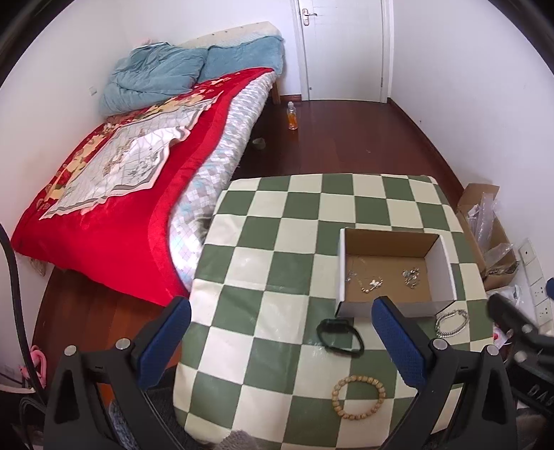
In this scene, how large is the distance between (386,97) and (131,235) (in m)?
2.555

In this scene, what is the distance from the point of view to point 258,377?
26.5cm

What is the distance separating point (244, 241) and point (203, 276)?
106 mm

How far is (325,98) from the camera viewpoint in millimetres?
2049

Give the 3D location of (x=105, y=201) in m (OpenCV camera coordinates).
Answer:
(-0.519, -0.076, 0.511)

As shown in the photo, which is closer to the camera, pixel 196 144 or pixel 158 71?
pixel 196 144

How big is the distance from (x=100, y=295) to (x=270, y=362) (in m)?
1.138

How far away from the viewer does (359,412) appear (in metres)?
0.207

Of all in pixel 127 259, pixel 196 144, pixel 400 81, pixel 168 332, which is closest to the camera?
pixel 168 332

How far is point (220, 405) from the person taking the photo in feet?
0.780

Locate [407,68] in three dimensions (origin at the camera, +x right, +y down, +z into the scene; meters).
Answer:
(1.137, -1.394, 1.301)

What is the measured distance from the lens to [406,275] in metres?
0.332

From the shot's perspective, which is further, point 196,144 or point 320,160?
point 320,160

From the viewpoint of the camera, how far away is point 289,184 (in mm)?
519

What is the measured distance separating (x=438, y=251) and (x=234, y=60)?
2.054 metres

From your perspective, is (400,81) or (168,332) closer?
(168,332)

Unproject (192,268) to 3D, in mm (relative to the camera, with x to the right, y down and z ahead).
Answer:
(-189, 95, 455)

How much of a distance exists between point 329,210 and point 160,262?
39.3 centimetres

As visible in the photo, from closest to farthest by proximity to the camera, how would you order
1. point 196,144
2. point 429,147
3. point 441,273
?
point 441,273 < point 196,144 < point 429,147

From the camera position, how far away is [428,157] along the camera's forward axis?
1258 mm

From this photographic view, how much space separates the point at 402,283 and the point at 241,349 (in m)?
0.290

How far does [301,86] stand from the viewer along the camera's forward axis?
1.969 meters

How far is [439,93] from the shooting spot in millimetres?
973
